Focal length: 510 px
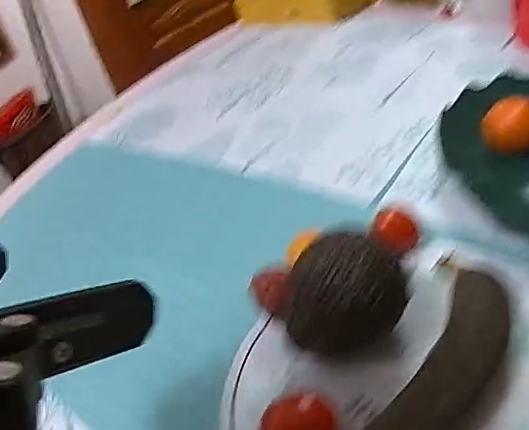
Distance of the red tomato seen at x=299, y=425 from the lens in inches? 8.1 inches.
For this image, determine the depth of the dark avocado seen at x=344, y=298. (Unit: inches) 8.9 inches.
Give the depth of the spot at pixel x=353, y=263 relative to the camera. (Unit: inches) 9.1 inches.
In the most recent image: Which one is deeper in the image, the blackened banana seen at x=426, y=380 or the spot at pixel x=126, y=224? The spot at pixel x=126, y=224.
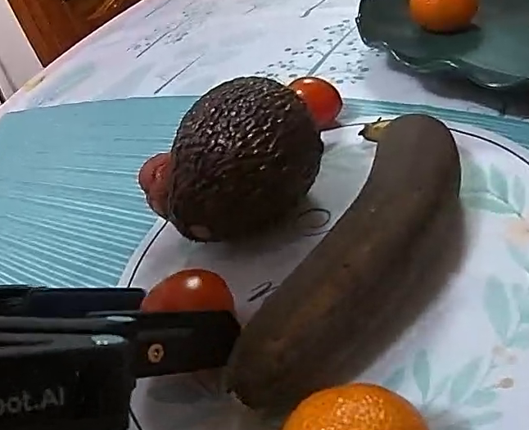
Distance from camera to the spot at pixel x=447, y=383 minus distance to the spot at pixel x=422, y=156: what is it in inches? -1.5 inches.
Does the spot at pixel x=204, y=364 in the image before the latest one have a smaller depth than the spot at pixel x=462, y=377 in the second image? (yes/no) No.
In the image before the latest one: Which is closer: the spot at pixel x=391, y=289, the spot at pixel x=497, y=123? The spot at pixel x=391, y=289.
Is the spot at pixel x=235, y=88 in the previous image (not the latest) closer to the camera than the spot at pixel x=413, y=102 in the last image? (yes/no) No.
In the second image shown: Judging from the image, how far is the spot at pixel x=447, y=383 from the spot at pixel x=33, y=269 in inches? 8.9 inches.
